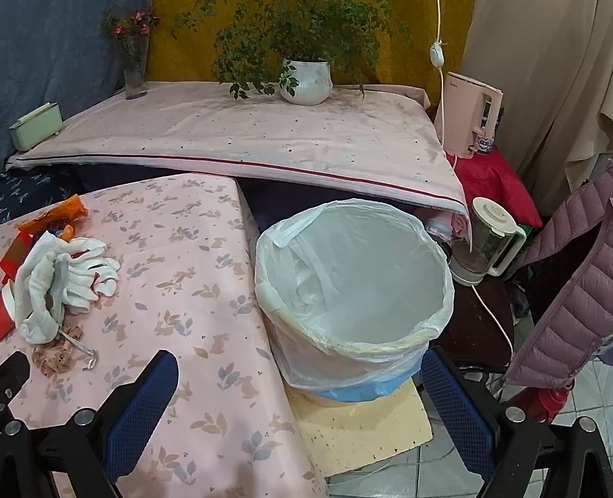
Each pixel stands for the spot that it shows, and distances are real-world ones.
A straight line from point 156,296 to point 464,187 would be 31.1 in long.
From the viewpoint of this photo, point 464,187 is 29.5 in away.
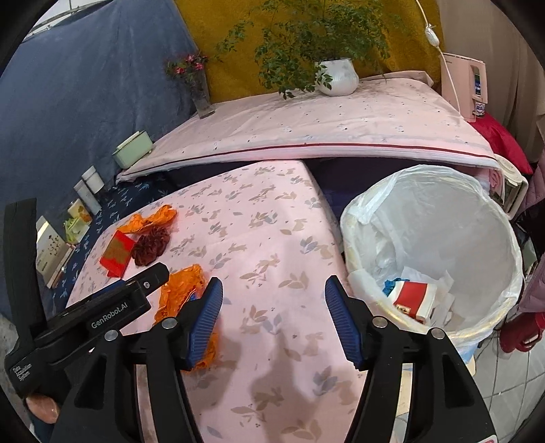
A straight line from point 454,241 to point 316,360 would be 12.4 in long.
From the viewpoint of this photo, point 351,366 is 5.7 in away.
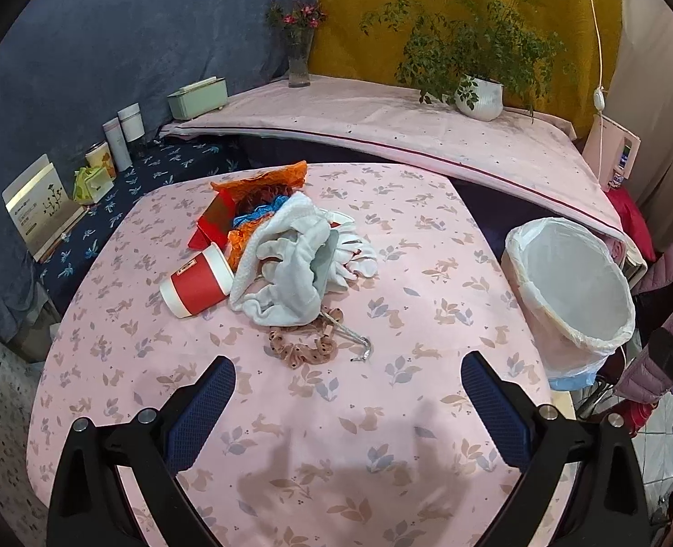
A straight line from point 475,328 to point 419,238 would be 5.9 in long.
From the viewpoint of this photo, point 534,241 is 14.4 in away.
